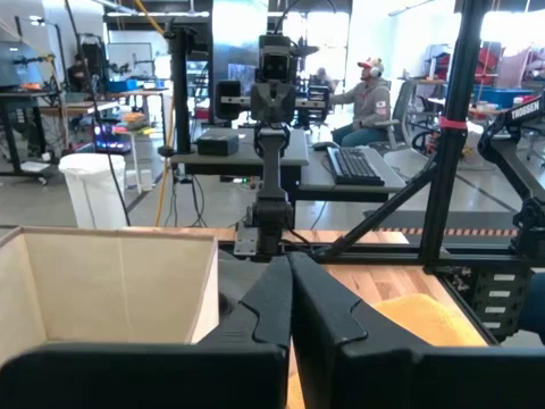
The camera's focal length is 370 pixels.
[request] What margin of depth does the point at <150, 236> have over the point at <341, 314>?
a) 43 cm b) 70 cm
[reply] a
[request] What margin of depth does the point at <18, 141> have over the point at <299, 340>?
a) 260 cm b) 1023 cm c) 410 cm d) 648 cm
[reply] c
[request] What margin of depth does the point at <307, 191> have over the point at <30, 274>?
a) 32 cm b) 48 cm c) 22 cm d) 72 cm
[reply] d
[request] Say whether the point at <120, 36> is located less than 1000 cm from the camera that shot this.
a) No b) Yes
[reply] b
[request] If you stretched a string from the point at <30, 274> straight to the point at <120, 36>, how long would it be?
a) 324 cm b) 510 cm c) 205 cm
[reply] b
